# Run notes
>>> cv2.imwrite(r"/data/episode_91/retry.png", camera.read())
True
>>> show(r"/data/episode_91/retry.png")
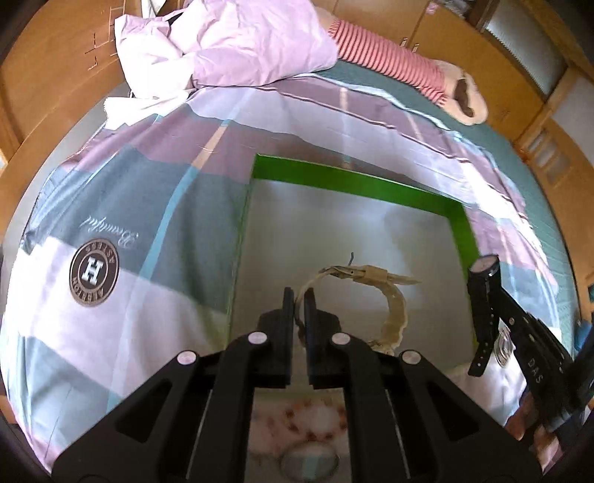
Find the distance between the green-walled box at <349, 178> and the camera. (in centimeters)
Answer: 23 centimeters.
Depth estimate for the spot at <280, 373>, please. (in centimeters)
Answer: 6 centimeters.
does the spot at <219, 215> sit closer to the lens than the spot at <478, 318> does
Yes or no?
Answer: No.
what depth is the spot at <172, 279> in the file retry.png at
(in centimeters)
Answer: 20 centimeters.
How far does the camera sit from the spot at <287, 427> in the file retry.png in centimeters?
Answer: 16 centimeters.
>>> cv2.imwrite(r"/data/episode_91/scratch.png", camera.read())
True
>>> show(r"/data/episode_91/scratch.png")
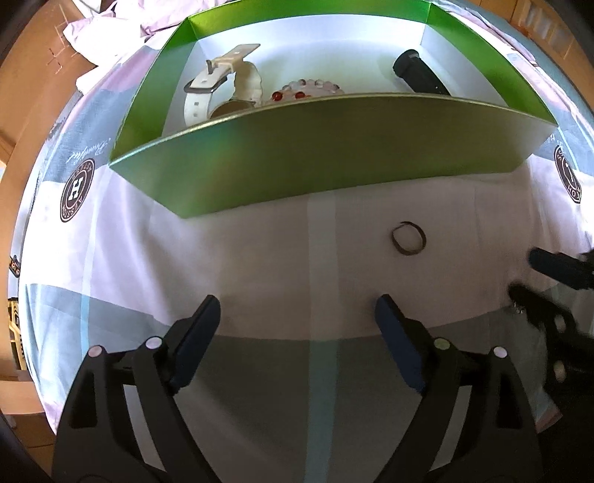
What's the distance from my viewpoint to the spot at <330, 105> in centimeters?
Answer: 7 centimeters.
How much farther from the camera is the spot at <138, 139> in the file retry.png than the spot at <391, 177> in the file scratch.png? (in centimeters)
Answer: 12 centimeters.
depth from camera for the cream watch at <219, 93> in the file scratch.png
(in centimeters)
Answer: 17 centimeters.
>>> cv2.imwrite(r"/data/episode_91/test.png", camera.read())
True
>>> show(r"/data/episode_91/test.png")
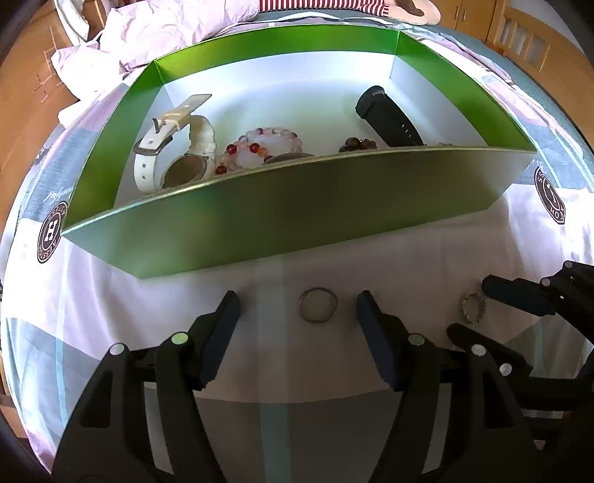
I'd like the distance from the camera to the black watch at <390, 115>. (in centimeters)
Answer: 15 centimeters.
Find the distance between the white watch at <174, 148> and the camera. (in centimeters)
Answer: 18 centimeters.
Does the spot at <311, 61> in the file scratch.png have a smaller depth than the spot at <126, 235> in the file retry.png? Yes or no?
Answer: Yes.
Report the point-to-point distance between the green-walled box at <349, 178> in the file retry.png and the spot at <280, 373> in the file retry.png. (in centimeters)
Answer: 20 centimeters.
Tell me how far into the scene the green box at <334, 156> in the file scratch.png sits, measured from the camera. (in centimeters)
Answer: 10 centimeters.
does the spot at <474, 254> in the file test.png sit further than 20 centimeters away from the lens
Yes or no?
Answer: No.
